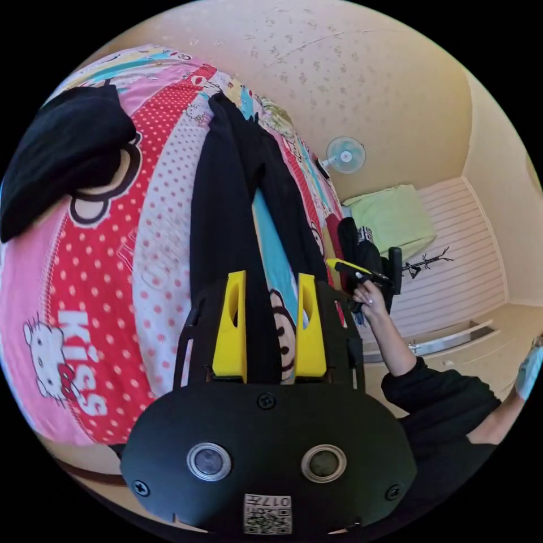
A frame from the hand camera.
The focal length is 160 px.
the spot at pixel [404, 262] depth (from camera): 194.4 centimeters
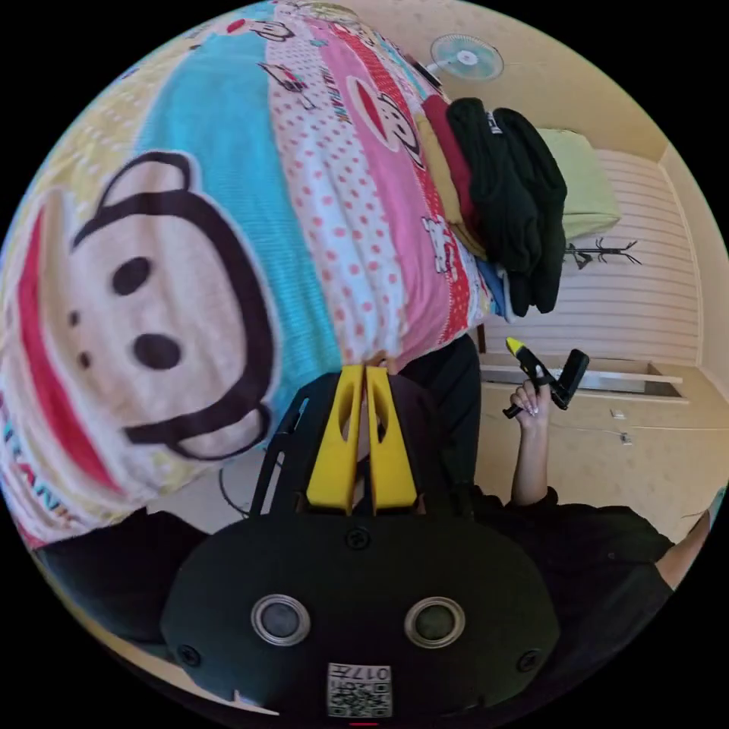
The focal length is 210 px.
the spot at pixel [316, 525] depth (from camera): 4.8 centimeters
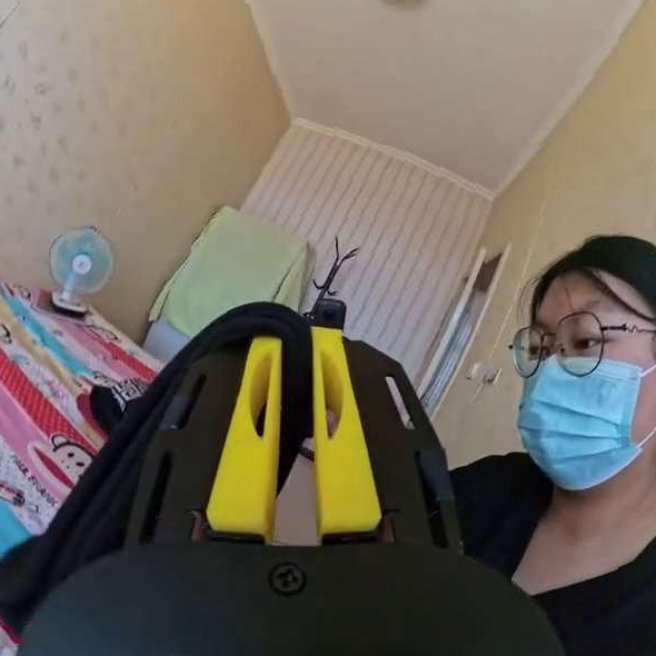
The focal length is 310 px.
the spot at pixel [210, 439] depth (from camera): 7.4 centimeters
